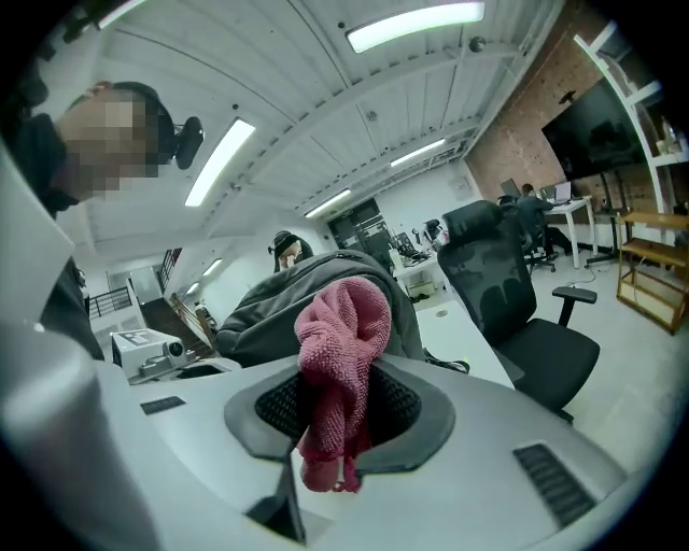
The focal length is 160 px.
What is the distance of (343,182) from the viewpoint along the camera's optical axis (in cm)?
351.6

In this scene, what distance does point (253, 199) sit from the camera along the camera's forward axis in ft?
8.82

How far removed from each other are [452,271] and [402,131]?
3.17m

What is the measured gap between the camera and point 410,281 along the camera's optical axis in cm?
283.2

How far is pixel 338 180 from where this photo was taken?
11.584 ft

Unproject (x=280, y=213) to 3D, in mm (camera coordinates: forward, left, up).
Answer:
(3590, 1443, 1391)

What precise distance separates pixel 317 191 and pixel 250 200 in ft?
5.22

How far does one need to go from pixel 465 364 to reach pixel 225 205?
10.474 ft

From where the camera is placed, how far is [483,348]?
14.02 inches

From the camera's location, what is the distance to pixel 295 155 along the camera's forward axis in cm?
212.0

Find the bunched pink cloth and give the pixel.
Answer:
(338, 333)

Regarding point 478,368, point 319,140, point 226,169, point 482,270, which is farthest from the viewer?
point 319,140

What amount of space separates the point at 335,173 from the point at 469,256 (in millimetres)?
3325

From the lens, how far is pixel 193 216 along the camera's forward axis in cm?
211.1

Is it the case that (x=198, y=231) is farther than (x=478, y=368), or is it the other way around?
(x=198, y=231)

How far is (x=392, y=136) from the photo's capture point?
2.45 m

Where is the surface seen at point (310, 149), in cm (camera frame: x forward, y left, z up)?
(211.6, 47.3, 188.7)

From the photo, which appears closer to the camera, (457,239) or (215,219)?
(457,239)
